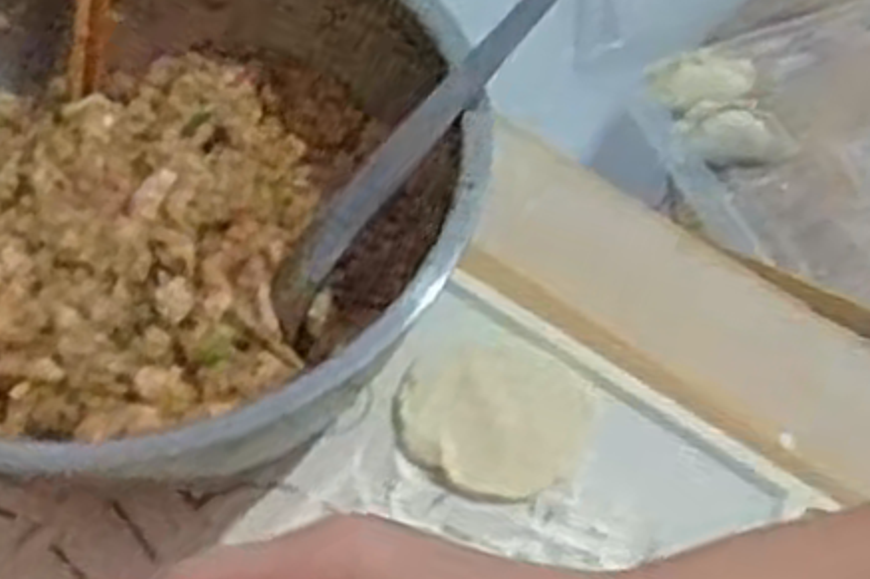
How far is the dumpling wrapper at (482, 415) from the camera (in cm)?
50.2
